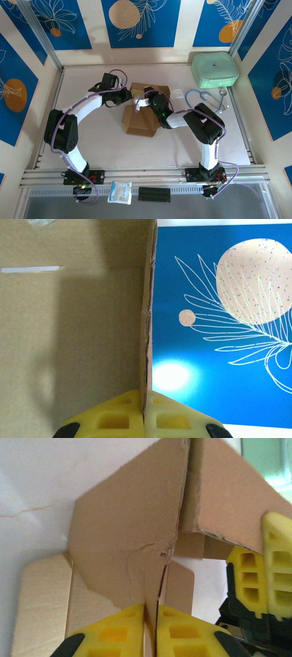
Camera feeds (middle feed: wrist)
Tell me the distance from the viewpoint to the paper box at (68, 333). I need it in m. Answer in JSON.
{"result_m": 0.128}
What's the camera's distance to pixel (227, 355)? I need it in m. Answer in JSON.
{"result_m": 0.436}
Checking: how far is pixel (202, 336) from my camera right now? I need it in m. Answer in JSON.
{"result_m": 0.436}
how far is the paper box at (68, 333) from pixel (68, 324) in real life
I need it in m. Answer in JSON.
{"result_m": 0.006}
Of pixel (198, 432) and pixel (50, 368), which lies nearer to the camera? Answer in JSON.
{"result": "pixel (198, 432)"}
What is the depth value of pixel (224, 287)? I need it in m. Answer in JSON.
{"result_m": 0.425}
